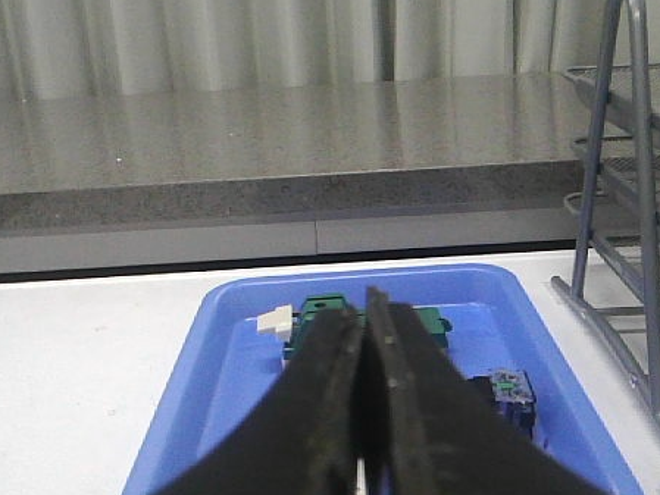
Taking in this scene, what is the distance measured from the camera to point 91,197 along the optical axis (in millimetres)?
714

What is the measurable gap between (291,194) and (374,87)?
0.536 metres

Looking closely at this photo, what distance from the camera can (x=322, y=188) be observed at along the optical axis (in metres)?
0.714

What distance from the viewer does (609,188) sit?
521mm

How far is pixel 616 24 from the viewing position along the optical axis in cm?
45.4

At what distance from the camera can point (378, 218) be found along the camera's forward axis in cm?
72.9

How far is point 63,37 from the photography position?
1203mm

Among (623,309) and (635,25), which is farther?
(623,309)

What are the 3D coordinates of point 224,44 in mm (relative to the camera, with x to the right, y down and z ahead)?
(-179, -343, 1206)

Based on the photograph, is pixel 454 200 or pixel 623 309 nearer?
pixel 623 309

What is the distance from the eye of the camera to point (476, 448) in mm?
77

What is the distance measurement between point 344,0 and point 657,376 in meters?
0.931

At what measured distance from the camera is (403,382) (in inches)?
3.63

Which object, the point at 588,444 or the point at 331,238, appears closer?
the point at 588,444

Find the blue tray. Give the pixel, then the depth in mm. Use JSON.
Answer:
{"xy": [553, 353], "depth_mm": 487}

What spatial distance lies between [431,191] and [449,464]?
652 mm

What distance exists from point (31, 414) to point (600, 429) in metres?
0.375

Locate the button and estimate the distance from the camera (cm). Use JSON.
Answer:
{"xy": [509, 397], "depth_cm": 44.0}

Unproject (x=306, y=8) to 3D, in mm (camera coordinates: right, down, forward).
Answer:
(-40, -407, 1200)
